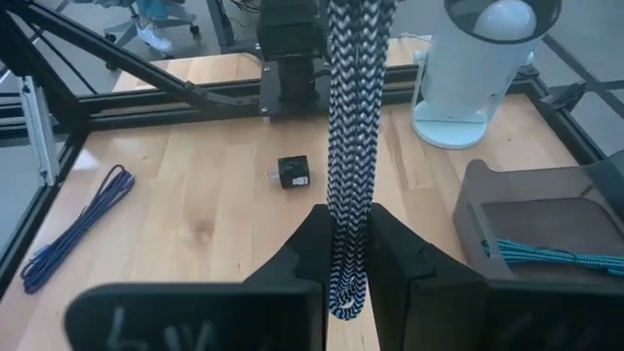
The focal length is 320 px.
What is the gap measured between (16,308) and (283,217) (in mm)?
304

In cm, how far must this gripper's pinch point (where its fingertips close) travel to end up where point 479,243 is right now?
26.0

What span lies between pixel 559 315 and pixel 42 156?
587mm

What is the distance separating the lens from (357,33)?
2.87 inches

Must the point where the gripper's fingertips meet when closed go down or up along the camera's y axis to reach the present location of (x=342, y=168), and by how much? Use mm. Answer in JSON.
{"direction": "up", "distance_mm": 20}

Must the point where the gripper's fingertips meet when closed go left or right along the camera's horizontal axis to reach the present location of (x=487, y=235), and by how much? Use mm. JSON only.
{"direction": "right", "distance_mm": 154}

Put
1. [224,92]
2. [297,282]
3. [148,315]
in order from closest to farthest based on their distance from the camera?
[148,315], [297,282], [224,92]

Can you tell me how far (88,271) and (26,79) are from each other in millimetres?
287

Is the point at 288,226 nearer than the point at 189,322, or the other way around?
the point at 189,322

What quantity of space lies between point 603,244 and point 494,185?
13.2cm

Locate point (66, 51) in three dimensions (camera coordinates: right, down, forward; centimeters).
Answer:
(-35.5, -17.9, 45.4)

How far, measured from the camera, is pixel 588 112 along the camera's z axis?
0.448 metres

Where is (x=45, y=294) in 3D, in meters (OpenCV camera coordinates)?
(-0.296, 0.134, 0.348)

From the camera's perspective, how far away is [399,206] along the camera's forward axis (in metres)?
0.392

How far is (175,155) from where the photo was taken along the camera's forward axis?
1.545 feet

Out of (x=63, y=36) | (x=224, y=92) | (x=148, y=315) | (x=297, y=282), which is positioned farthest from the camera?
(x=224, y=92)

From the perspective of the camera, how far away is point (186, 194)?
42.5cm

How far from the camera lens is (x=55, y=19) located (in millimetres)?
378

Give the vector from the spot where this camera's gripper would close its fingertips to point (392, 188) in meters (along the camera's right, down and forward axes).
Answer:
(0.094, 0.000, 0.300)

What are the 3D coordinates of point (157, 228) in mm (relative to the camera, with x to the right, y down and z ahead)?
(-193, 68, 393)

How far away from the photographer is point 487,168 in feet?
1.090

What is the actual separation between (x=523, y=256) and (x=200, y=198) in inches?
15.05

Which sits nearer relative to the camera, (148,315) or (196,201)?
(148,315)

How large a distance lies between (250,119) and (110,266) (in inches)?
10.99

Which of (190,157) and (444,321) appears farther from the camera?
(190,157)

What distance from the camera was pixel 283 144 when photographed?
472 millimetres

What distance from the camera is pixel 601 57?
1.686 metres
